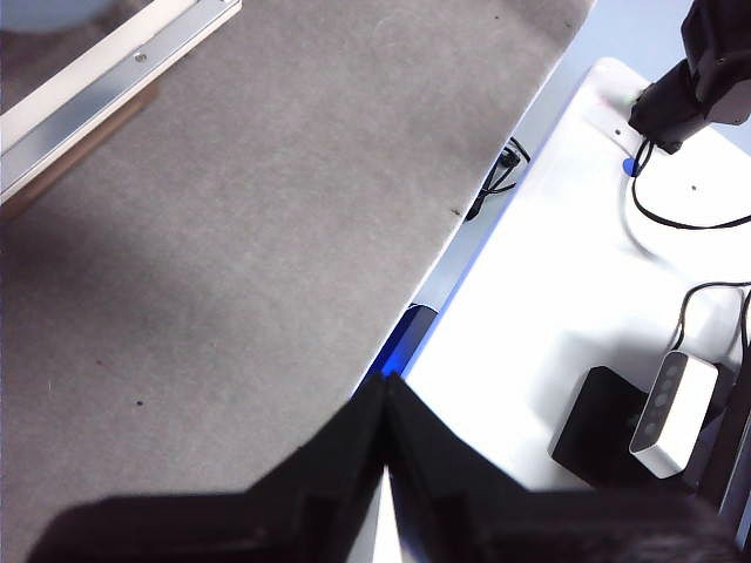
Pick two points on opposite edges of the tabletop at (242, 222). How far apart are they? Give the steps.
Physical size ≈ 24.2 cm
Endpoints: (139, 114), (370, 356)
Size in the image = √((370 - 139)² + (356 - 114)²) = 335 px
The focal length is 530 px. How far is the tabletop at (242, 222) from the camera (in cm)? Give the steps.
Depth = focal length · physical size / size in the image = 530 · 24.2 / 335 = 38.3 cm
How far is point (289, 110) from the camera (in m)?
0.420
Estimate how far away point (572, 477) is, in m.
0.406
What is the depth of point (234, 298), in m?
0.372
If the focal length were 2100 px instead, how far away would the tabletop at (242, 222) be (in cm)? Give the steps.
Depth = focal length · physical size / size in the image = 2100 · 24.2 / 335 = 151.7 cm
